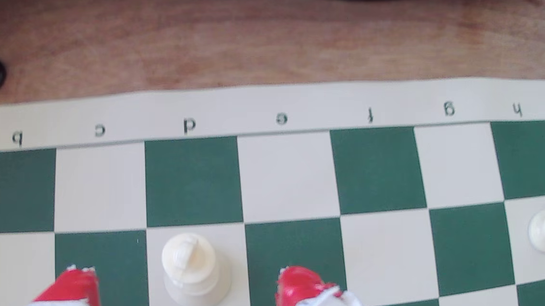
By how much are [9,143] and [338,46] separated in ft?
0.491

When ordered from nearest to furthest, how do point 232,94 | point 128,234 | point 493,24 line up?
point 128,234, point 232,94, point 493,24

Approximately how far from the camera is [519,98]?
0.255 meters

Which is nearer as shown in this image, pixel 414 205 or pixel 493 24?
pixel 414 205

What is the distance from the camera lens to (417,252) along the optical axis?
226 mm

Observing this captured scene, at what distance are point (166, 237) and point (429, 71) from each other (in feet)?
0.447

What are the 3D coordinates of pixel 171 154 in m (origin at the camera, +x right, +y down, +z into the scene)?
(-0.040, 0.001, 0.234)

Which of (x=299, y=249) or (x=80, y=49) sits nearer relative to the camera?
(x=299, y=249)

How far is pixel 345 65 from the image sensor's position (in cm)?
25.5

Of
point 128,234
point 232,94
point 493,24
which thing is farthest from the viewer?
point 493,24

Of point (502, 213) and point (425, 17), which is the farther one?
point (425, 17)

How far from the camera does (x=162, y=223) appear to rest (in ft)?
0.736

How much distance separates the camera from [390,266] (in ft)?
0.732

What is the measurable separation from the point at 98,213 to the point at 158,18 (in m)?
0.094

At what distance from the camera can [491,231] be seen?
0.231 metres

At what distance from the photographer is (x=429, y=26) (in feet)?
0.874

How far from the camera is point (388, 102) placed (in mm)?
249

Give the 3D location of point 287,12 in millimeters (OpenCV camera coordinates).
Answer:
(7, -64, 263)

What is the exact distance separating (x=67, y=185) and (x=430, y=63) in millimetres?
167

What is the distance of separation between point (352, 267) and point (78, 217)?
10.8cm

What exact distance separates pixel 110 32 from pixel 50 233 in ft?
0.312

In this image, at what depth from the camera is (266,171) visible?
9.22 inches

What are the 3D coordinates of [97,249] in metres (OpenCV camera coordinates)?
(-0.067, 0.037, 0.219)
